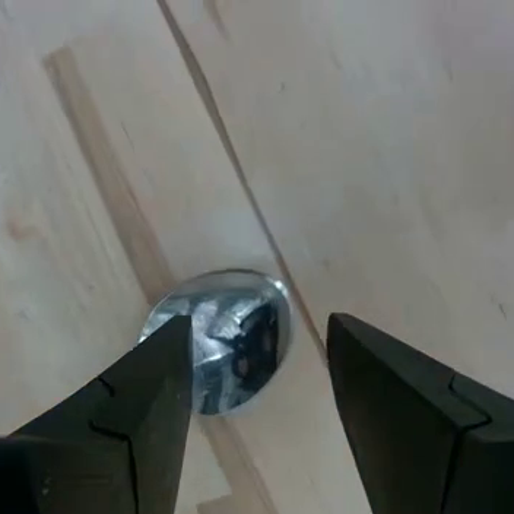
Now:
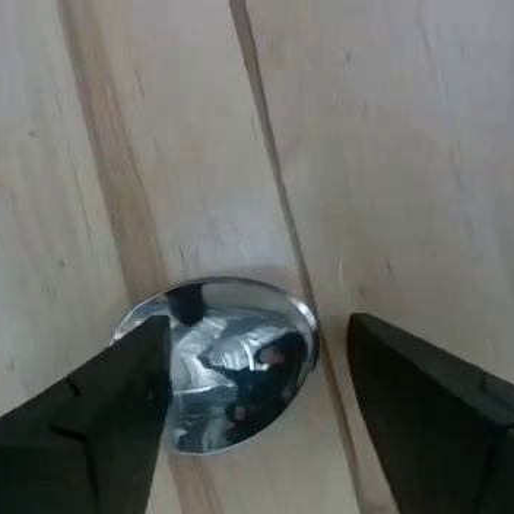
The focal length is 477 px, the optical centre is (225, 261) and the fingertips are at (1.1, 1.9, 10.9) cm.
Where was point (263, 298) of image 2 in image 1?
[248, 281]
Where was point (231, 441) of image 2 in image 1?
[245, 397]
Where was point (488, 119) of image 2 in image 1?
[395, 118]
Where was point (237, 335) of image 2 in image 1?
[226, 311]
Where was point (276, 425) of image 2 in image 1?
[275, 378]
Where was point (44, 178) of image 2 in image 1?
[65, 222]
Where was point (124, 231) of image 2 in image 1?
[135, 252]
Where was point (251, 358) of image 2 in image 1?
[241, 326]
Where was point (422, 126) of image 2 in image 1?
[348, 131]
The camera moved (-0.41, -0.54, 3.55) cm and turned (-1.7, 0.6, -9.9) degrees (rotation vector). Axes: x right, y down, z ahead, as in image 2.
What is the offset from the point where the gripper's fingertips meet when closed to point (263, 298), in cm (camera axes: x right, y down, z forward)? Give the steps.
Match in image 1: (248, 281)
Lens distortion: small
Corrected for the turn = (248, 281) rotated by (1.7, -0.6, 9.9) degrees = (240, 270)
Shift in y = 270 − 298 = -28 px
Pixels from centre = 270 − 261 = 9 px
Depth = (focal length × move down − pixels from centre × move ahead) / shift = (477 × (-0.54) − 9 × 3.55) / (-28) = (-257.58 − 31.95) / (-28) = -289.53 / (-28) = 10.3 cm
Right of the camera = (x − centre x) × depth / focal length = (263 − 225) × 10.3 / 477 = 0.8 cm
Down from the camera = (y − centre y) × depth / focal length = (298 − 261) × 10.3 / 477 = 0.8 cm
From the fingertips = (right, down, depth) − fingertips = (0.8, 0.8, 10.3) − (1.1, 1.9, 10.9) = (-0.3, -1.1, -0.6) cm
Between the fingers? maybe
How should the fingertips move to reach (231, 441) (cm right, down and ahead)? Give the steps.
Match in image 1: (245, 397)
Lens distortion: small
Corrected for the turn = (245, 397) rotated by (1.7, -0.6, 9.9) degrees = (218, 383)
Shift in y = 383 − 441 = -58 px
Pixels from centre = 383 − 261 = 122 px
Depth = (focal length × move down − pixels from centre × move ahead) / shift = (477 × (-0.54) − 122 × 3.55) / (-58) = (-257.58 − 433.1) / (-58) = -690.68 / (-58) = 11.9 cm
Right of the camera = (x − centre x) × depth / focal length = (231 − 225) × 11.9 / 477 = 0.1 cm
Down from the camera = (y − centre y) × depth / focal length = (441 − 261) × 11.9 / 477 = 4.5 cm
From the fingertips = (right, down, depth) − fingertips = (0.1, 4.5, 11.9) − (1.1, 1.9, 10.9) = (-1.0, 2.6, 1.0) cm
Between the fingers? no
